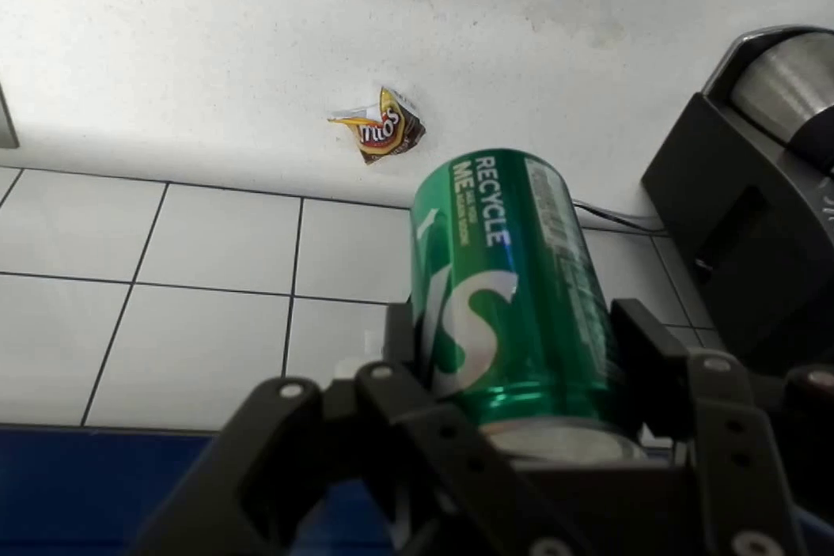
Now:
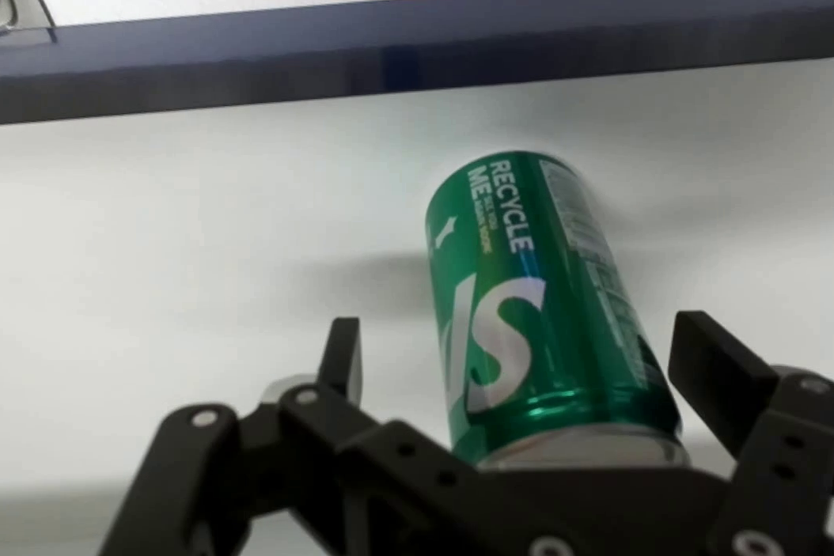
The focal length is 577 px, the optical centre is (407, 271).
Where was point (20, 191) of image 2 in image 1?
out of view
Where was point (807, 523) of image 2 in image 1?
on the gripper
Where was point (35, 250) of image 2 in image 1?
out of view
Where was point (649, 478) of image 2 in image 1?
on the gripper
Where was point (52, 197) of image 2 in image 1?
out of view
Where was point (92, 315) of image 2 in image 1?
out of view
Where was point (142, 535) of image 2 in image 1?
on the gripper
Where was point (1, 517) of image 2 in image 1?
out of view
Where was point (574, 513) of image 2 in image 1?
on the gripper
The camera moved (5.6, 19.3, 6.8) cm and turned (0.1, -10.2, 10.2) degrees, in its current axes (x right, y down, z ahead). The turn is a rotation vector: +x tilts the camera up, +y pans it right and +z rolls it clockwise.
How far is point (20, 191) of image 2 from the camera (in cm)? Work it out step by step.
Match in image 1: out of view, so can't triangulate
Depth ≈ 19.2 cm
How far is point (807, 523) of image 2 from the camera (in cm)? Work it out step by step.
Match in image 1: it moves with the camera, so can't triangulate
Depth ≈ 7.3 cm
